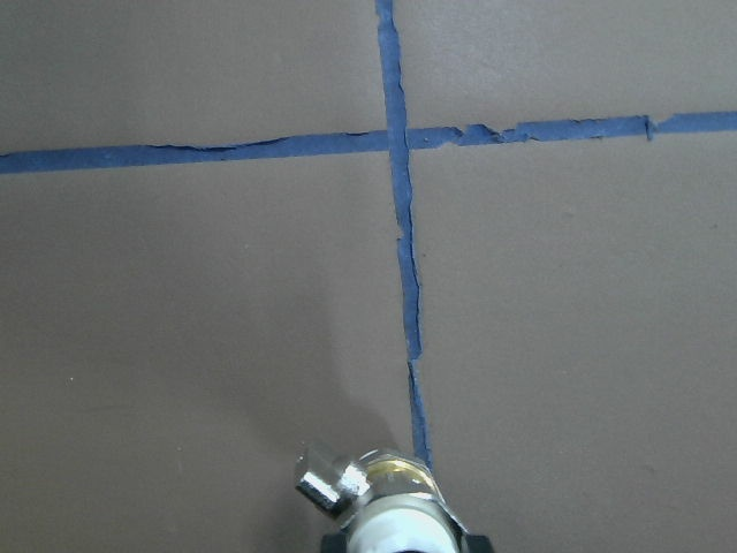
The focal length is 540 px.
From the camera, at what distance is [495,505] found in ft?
0.814

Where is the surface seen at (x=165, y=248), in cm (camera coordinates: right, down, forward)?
(-9.3, -1.4, 24.6)

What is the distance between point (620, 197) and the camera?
0.263 m

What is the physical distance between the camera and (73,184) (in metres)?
0.244

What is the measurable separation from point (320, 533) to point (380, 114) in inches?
7.72

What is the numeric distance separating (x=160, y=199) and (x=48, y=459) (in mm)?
125

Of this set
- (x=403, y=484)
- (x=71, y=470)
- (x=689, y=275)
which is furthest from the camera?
(x=689, y=275)

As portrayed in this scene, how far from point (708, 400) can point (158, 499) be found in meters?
0.262

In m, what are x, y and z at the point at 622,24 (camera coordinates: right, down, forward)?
(0.128, -0.128, 0.269)

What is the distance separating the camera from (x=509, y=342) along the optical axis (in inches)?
10.00

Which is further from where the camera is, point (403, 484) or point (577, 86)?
point (577, 86)

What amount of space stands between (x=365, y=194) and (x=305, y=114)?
0.047 meters

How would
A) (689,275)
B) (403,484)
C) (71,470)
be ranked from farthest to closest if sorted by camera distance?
(689,275), (71,470), (403,484)

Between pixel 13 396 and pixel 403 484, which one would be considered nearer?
pixel 403 484

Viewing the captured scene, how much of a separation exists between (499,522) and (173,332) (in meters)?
0.173

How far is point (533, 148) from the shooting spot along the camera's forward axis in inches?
10.28

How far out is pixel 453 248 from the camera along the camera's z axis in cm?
25.5

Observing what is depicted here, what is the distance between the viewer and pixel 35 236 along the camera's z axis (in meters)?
0.242

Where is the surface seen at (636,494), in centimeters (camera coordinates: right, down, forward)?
(12.7, 10.2, 25.3)

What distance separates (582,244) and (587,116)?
0.064m

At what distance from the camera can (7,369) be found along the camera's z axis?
237 millimetres

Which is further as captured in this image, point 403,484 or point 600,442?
point 600,442

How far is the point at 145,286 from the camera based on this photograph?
9.60 inches
